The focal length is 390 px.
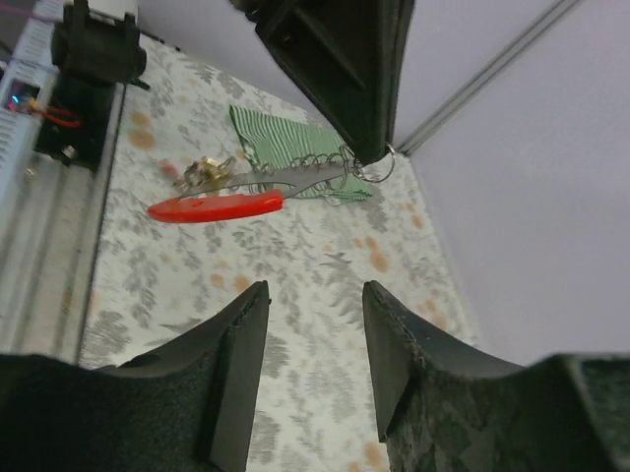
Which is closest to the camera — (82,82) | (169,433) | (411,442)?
(169,433)

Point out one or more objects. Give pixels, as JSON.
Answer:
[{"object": "keyring", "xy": [217, 208]}]

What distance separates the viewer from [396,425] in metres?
0.093

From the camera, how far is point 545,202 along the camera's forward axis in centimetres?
76.3

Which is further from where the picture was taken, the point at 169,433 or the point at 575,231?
the point at 575,231

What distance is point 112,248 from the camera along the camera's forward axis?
0.443 m

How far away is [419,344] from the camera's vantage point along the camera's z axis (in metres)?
0.085

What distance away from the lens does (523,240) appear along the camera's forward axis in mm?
786

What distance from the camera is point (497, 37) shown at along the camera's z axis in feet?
2.804

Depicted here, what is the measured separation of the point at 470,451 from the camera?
2.22 inches

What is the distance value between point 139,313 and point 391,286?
44.4 centimetres

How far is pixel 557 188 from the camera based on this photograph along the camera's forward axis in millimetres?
750

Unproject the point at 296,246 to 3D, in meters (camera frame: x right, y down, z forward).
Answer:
(-0.035, 0.010, 0.624)

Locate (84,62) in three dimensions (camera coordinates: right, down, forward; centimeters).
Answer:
(-25.5, -19.4, 41.5)

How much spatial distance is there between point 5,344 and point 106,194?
0.202 m

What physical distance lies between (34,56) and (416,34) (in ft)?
2.285

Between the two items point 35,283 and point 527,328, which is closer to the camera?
point 35,283

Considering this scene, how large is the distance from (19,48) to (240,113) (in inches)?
12.55
